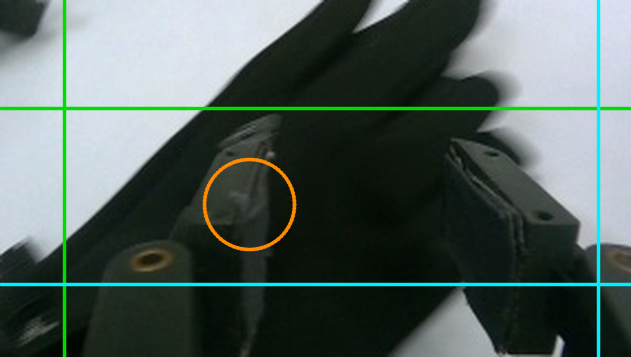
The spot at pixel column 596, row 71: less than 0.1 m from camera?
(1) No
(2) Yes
(1)
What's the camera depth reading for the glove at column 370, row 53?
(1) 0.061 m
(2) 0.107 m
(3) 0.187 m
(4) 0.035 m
(3)
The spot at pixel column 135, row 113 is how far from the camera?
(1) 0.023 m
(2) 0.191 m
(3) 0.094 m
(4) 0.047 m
(2)
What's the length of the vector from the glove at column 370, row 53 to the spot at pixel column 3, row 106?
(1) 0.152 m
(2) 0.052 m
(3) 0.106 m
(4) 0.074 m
(1)
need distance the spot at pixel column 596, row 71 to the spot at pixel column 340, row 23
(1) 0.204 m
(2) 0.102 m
(2)
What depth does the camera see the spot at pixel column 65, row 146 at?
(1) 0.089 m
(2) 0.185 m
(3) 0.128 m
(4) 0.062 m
(2)
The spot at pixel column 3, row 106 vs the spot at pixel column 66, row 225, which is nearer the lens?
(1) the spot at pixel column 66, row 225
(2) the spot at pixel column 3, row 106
(1)
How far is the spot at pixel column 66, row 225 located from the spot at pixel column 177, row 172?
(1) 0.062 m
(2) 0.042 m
(2)
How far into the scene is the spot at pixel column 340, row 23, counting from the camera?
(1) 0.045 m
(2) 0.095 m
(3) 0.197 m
(3)
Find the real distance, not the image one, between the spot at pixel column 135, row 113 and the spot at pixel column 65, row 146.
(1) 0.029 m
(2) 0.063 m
(1)
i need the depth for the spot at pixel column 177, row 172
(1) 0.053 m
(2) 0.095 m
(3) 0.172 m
(3)
